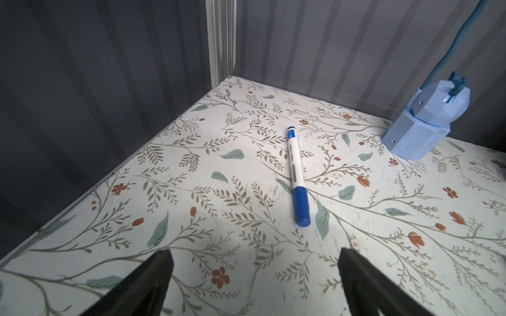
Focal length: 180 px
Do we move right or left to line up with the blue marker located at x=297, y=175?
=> Right.
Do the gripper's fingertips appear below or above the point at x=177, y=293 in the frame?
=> Above.
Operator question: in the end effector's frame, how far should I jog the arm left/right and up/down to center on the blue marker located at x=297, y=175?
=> 5.2 centimetres to the right / 2.3 centimetres down.
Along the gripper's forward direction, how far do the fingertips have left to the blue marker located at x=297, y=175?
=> About 11.5 centimetres.
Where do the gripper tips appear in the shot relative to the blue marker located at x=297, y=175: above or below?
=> Below.
